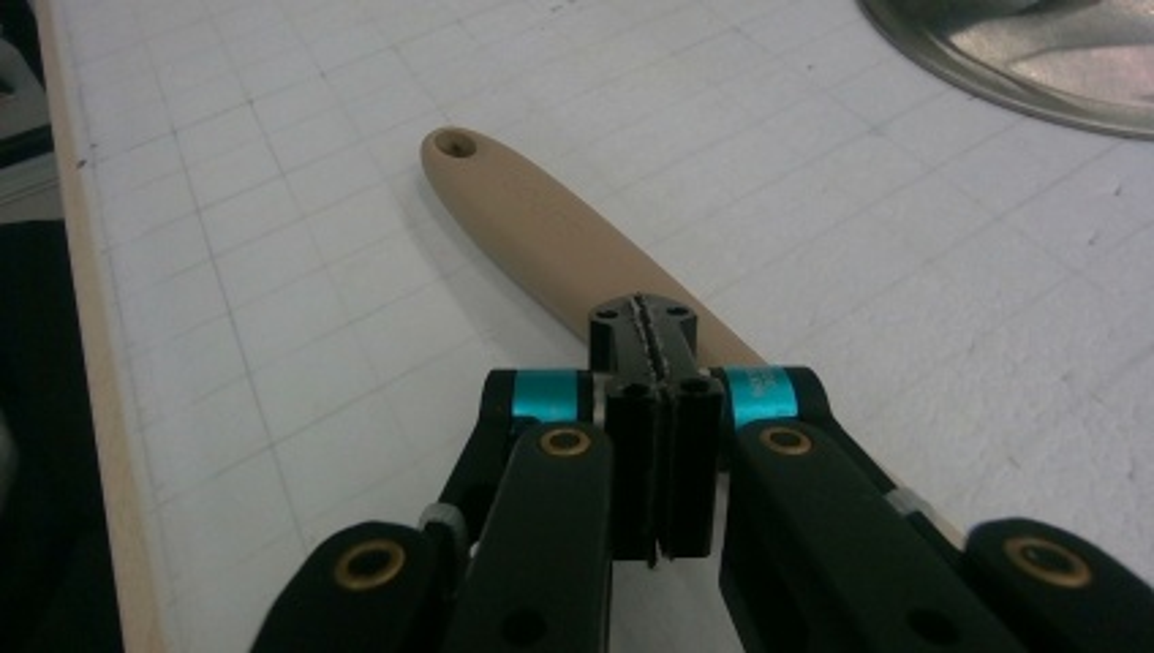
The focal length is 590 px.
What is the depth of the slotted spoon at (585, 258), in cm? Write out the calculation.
Real size: about 2.2 cm
Endpoints: (544, 306), (614, 226)
Size in pixels = sqrt((614 - 544)^2 + (306 - 226)^2) = 106 px
Distance = focal length * real size / size in pixels = 590 * 2.2 / 106 = 12.2 cm
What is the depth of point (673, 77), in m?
0.174
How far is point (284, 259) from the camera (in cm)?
14.7
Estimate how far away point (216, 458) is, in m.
0.120
